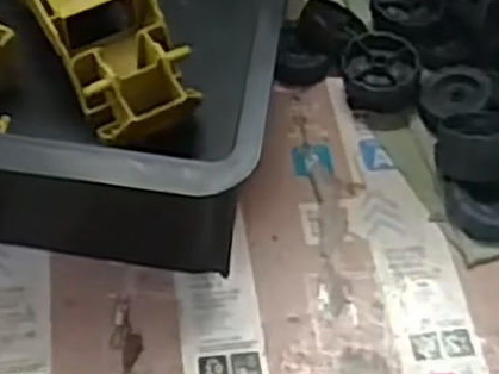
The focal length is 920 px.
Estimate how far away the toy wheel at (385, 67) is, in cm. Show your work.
Edges: (339, 66), (421, 66)
Real span ≈ 4.4 cm
Span in the image = 421 - 339 = 82 px
Distance = focal length × real span / span in the image = 920 × 4.4 / 82 = 49.4 cm
